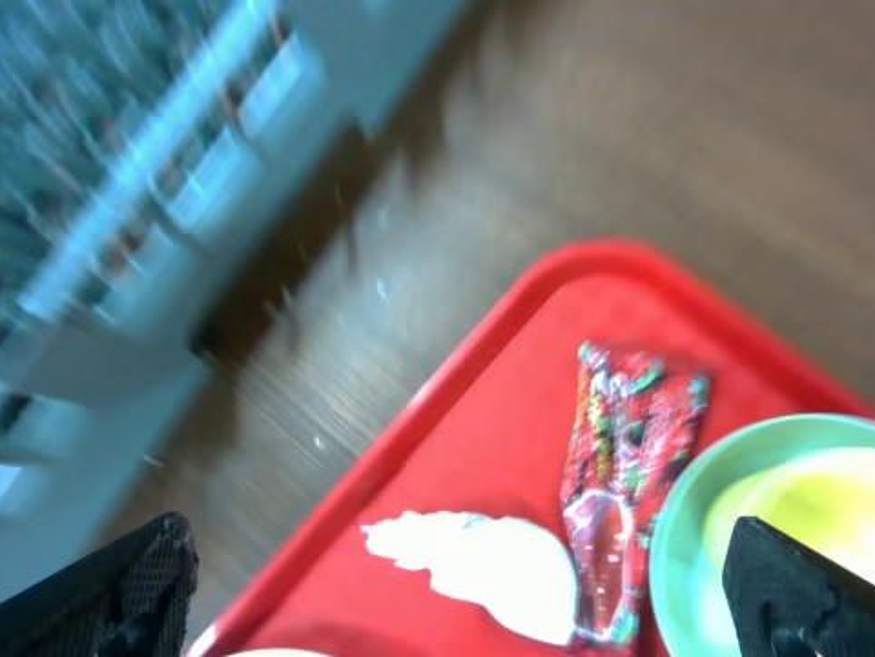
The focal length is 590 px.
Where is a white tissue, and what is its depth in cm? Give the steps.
Location: (498, 564)
Opposite edges: (401, 514), (575, 603)
Apparent size = sqrt((575 - 401)^2 + (603 - 514)^2) = 195 px
True size ≈ 8.7 cm
Depth = focal length * true size / apparent size = 590 * 8.7 / 195 = 26.3 cm
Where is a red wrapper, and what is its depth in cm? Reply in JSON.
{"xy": [640, 385], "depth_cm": 27.5}
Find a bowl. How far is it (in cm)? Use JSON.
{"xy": [750, 475], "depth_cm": 22.4}
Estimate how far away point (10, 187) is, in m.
0.346
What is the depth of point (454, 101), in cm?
32.5
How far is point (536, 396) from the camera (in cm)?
28.2
